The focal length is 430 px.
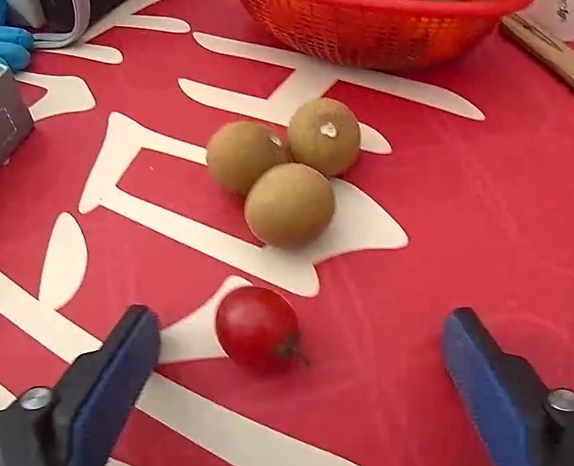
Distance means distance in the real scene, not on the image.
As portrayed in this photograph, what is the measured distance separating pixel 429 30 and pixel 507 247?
0.288 feet

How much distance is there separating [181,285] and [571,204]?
0.149m

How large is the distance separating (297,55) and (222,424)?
164 mm

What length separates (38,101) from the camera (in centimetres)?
18.3

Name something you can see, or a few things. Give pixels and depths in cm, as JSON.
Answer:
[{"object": "red festive tablecloth", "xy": [504, 209], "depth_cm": 14.3}]

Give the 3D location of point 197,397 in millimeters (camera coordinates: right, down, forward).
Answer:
(-25, 46, 111)

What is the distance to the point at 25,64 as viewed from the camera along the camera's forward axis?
0.196m

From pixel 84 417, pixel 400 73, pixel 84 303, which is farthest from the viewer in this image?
pixel 400 73

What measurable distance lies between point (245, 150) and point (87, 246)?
6.5cm

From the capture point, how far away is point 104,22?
0.222 meters

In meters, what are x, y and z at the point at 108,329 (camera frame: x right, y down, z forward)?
(-0.055, 0.030, 0.122)

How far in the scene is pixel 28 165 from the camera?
15.9 centimetres

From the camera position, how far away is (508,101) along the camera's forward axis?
0.176m

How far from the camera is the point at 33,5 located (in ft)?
0.665

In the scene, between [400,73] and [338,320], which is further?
[400,73]

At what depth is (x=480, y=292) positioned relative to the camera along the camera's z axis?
0.413 ft

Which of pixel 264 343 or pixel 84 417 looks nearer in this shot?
pixel 84 417

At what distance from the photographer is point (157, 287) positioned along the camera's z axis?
0.425 ft
